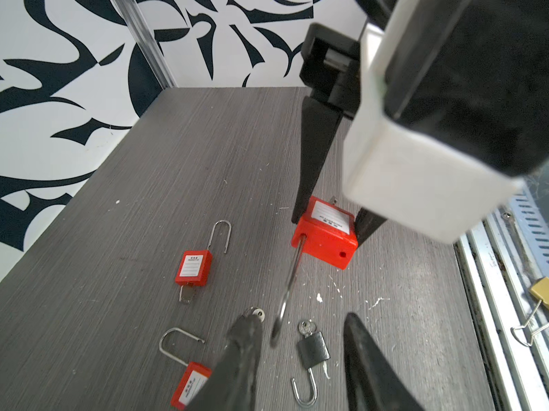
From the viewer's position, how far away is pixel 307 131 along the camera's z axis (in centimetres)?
12.3

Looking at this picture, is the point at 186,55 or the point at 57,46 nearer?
the point at 57,46

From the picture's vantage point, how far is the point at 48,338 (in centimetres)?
36.5

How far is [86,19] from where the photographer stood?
1.818 ft

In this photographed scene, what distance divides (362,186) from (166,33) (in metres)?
0.831

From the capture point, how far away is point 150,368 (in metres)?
0.315

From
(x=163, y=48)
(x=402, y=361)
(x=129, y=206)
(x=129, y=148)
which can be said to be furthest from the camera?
(x=163, y=48)

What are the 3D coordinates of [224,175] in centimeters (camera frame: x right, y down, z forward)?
(-9.8, -5.8, 48.2)

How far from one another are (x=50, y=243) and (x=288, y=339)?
0.456 meters

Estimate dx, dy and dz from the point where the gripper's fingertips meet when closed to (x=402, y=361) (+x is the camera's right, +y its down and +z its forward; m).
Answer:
(0.141, 0.124, 0.166)

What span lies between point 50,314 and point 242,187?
32.9cm

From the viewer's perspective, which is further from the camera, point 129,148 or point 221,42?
point 221,42

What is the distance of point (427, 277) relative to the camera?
301 mm

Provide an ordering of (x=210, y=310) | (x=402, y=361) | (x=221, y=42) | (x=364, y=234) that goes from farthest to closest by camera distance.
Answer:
1. (x=221, y=42)
2. (x=210, y=310)
3. (x=402, y=361)
4. (x=364, y=234)

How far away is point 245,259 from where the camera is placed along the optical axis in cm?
37.0

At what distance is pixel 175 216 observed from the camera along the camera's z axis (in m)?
0.445

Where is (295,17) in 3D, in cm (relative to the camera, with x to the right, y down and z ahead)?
(5.5, -44.4, 56.0)

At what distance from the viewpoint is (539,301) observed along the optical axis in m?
0.249

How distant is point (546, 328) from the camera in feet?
0.788

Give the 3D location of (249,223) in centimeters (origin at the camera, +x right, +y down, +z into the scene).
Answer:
(-3.9, 2.8, 40.5)

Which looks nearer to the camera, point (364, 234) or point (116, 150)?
point (364, 234)

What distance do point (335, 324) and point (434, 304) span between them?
132mm

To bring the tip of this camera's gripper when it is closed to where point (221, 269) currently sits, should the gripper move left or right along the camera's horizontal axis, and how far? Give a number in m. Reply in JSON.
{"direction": "left", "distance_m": 0.090}

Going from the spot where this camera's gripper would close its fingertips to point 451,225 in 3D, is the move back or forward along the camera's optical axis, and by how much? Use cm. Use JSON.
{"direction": "back", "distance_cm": 4.8}

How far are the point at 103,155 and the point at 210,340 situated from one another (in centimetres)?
51.9

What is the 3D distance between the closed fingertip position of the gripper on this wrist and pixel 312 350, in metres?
0.220

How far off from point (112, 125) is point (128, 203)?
263 millimetres
